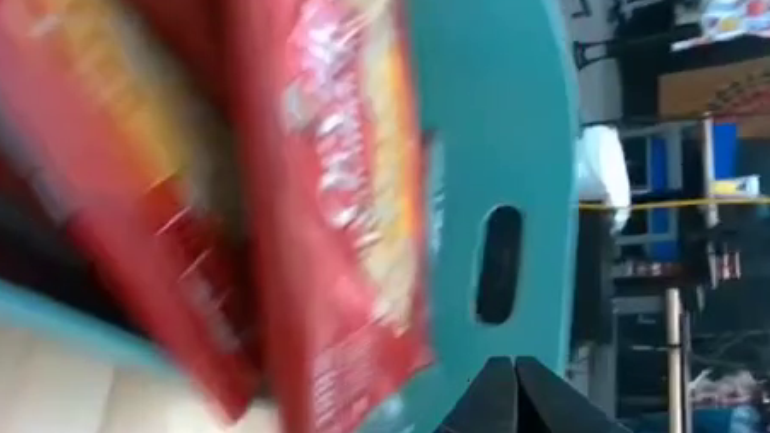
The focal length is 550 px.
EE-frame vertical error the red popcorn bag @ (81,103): Up by 51 millimetres
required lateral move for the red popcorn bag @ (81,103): Left
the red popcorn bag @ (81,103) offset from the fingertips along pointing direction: 11 millimetres
